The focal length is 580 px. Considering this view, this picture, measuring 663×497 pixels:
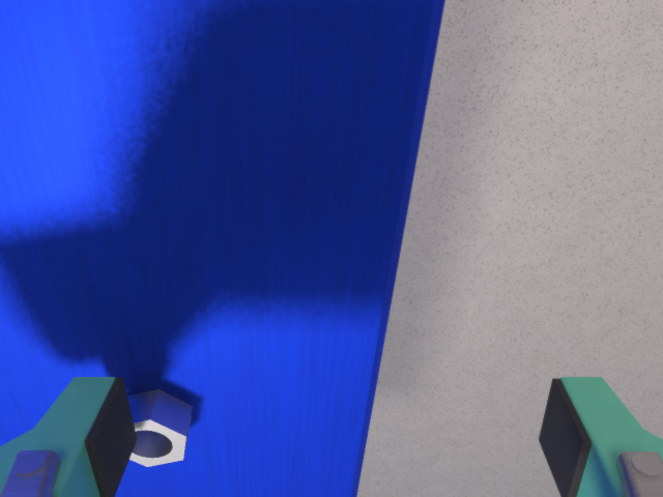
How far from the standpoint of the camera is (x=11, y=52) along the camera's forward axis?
8.5 centimetres

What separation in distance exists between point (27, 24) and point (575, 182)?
46.29 inches

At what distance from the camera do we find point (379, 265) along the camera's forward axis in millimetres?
111

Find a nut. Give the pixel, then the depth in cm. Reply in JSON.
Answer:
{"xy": [164, 420], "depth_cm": 12.7}

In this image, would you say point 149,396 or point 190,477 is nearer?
point 149,396

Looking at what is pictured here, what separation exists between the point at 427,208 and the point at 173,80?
1.101m

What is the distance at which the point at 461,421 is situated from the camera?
1601 millimetres

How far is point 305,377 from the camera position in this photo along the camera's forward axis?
0.130 metres

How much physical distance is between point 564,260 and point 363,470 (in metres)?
0.902

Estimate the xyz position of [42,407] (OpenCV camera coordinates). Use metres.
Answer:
(-0.067, 0.037, 0.136)

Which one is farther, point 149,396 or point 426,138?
point 426,138

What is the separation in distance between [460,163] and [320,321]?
1.030m

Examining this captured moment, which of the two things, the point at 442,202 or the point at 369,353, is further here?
the point at 442,202

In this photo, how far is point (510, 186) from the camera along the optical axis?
1138mm

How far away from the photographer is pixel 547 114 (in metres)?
1.045

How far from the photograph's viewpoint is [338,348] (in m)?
0.125

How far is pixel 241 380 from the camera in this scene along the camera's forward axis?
0.429 feet

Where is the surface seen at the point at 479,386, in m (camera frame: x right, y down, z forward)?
(0.383, 0.359, 1.510)
